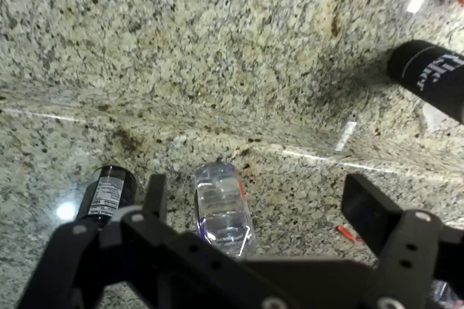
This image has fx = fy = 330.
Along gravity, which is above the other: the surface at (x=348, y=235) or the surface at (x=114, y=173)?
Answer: the surface at (x=114, y=173)
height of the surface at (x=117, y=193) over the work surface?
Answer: 6.5 cm
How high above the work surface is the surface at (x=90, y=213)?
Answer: 10.3 cm
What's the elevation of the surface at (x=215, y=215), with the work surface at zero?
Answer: 11.1 cm
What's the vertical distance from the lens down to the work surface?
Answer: 38.4 cm
